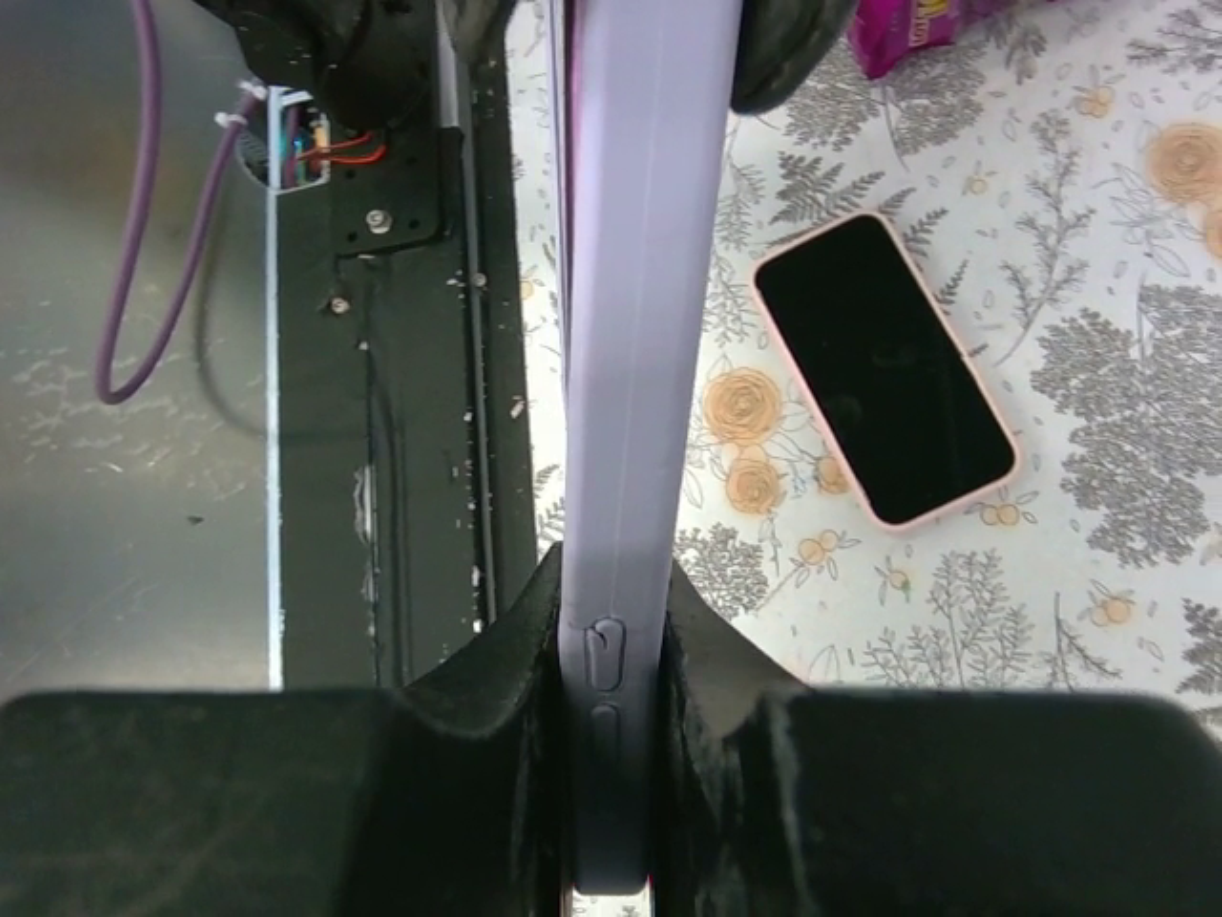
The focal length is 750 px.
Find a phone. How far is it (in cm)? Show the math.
Location: (919, 438)
Edges: (809, 233), (954, 504)
Size in pixels = sqrt((954 - 809)^2 + (504 - 233)^2) = 307 px
Actual size ≈ 14.9 cm
Distance = focal length * actual size / size in pixels = 750 * 14.9 / 307 = 36.4 cm
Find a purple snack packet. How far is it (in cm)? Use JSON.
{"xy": [888, 29], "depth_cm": 34.6}
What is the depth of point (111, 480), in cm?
46.1
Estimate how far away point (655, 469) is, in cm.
7.6
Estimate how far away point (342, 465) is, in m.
0.424
